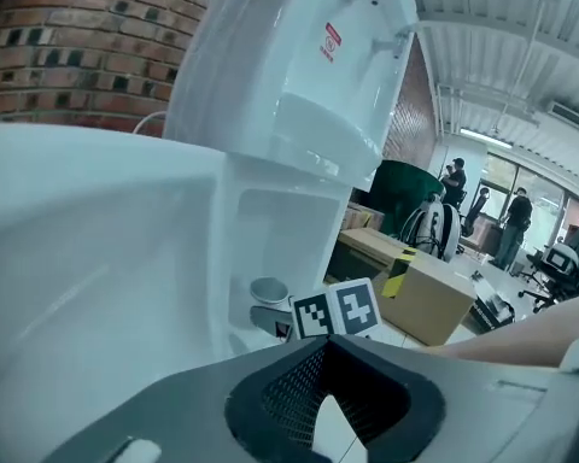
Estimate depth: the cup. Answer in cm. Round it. 34
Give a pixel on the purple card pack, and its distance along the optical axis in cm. Not in the image.
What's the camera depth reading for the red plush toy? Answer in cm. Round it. Not found.
